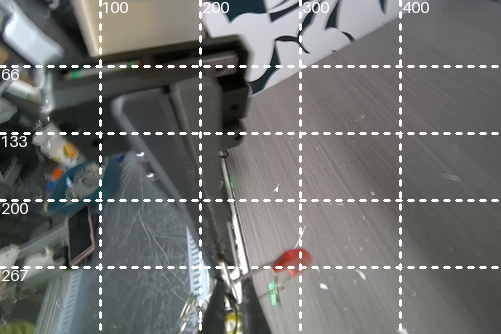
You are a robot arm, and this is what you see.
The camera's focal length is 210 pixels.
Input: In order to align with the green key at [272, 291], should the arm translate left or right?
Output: Right.
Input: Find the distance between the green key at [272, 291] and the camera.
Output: 374 millimeters.
